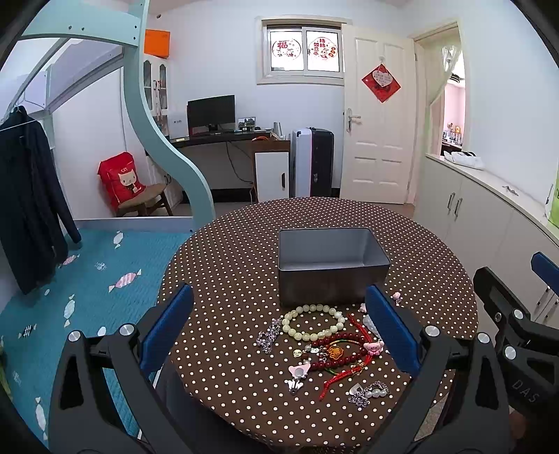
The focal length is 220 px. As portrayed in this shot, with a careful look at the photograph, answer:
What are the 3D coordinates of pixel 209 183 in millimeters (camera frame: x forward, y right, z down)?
(2387, -827, -485)

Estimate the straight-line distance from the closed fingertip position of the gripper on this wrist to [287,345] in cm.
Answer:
13.8

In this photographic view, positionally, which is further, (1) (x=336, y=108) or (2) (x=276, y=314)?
(1) (x=336, y=108)

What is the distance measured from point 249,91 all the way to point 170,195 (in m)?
1.416

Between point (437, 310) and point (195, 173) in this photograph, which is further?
point (195, 173)

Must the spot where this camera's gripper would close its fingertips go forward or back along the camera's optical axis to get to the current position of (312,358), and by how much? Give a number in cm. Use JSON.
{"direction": "forward", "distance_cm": 7.4}

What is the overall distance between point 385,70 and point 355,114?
629mm

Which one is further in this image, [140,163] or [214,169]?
[214,169]

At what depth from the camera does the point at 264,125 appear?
6.601 feet

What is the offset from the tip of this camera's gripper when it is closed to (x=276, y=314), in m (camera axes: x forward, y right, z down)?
(0.131, -0.005, 0.081)

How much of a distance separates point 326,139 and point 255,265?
1.569 meters

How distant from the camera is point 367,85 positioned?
1666 mm

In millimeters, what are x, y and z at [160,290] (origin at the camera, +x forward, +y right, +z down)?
(289, -187, 103)

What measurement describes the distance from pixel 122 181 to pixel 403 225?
73.74 inches

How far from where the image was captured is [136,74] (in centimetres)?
56.9

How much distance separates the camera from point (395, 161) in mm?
2016

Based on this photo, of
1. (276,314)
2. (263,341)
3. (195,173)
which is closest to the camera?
(263,341)

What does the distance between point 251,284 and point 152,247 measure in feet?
2.451

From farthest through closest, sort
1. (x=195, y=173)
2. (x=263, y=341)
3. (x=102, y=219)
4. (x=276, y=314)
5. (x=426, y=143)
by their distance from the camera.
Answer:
(x=426, y=143) > (x=102, y=219) > (x=195, y=173) > (x=276, y=314) > (x=263, y=341)

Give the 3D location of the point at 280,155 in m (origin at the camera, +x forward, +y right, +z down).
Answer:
(1.593, 0.004, -0.539)

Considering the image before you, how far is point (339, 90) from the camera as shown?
1.814 metres

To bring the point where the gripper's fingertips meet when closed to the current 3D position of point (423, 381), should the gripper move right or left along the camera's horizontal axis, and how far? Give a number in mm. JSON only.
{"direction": "right", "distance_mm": 42}

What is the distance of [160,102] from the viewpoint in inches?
67.42

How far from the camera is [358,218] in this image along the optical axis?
0.484m

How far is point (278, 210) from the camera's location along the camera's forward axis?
0.534m

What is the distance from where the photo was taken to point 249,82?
5.929ft

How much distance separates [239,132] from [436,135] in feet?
7.245
